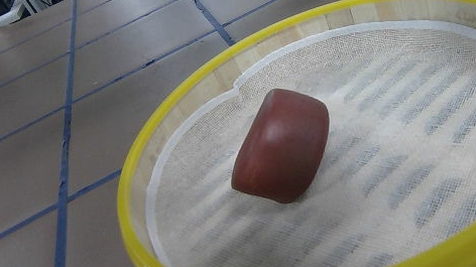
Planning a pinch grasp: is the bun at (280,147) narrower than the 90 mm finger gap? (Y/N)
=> Y.
